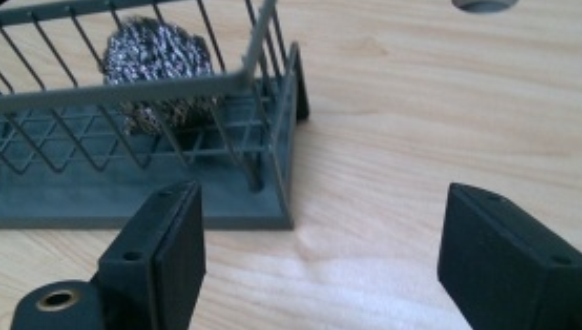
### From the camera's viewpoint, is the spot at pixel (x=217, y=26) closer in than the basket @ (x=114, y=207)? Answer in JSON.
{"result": false}

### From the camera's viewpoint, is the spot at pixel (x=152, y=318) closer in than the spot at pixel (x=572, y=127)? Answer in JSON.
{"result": true}

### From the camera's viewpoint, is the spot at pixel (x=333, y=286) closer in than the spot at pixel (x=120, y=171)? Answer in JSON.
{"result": true}

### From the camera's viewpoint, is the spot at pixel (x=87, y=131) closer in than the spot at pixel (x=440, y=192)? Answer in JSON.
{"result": false}

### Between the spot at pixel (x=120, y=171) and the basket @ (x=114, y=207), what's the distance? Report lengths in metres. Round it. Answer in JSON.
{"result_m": 0.02}

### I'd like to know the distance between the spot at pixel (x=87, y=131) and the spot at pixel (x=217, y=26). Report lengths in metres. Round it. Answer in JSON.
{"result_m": 0.17}

